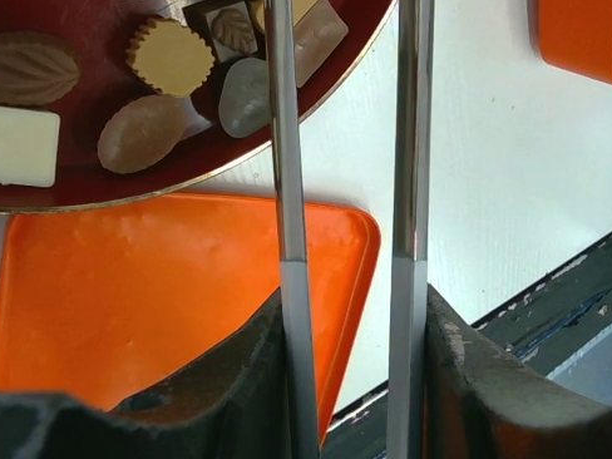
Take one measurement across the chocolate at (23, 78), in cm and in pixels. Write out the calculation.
Real size ≈ 2.5 cm
Endpoints: (23, 31), (23, 105)
Size in pixels = 105 - 31 = 74 px
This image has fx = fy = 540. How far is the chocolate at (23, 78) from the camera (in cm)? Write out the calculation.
Depth = focal length · real size / size in pixels = 540 · 2.5 / 74 = 18.2 cm
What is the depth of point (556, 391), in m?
0.077
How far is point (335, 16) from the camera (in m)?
0.239
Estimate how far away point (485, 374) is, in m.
0.084
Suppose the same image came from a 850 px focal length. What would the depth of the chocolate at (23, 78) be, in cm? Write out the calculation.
Depth = focal length · real size / size in pixels = 850 · 2.5 / 74 = 28.7 cm
